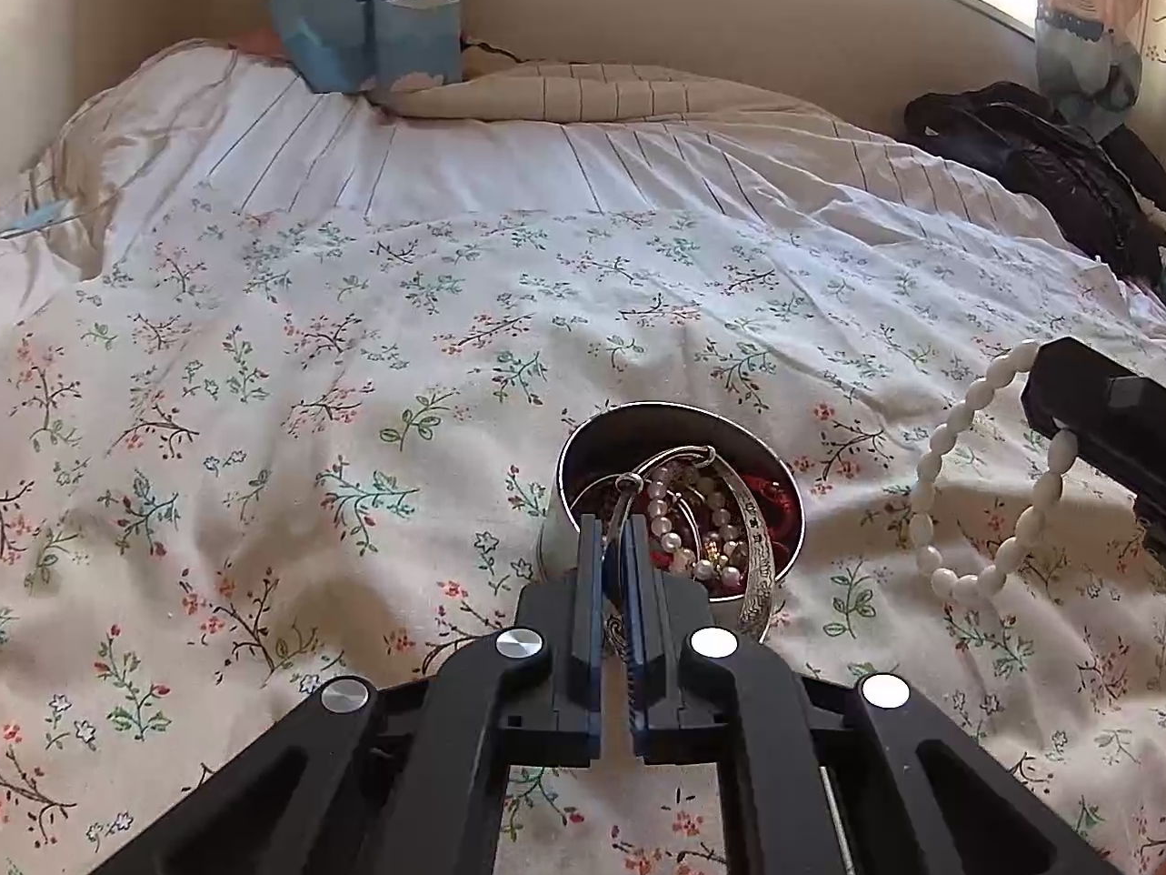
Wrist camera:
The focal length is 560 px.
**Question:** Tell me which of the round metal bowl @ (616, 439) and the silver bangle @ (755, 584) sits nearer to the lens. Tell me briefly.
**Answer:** Closer: the silver bangle

